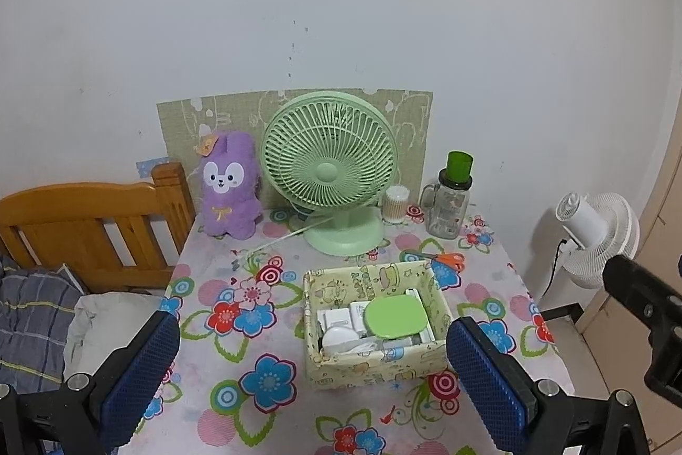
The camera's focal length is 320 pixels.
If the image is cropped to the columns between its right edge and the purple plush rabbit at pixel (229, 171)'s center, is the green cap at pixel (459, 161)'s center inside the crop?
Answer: yes
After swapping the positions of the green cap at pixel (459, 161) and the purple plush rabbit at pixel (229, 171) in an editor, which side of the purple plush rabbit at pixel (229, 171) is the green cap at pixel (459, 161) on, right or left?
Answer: left
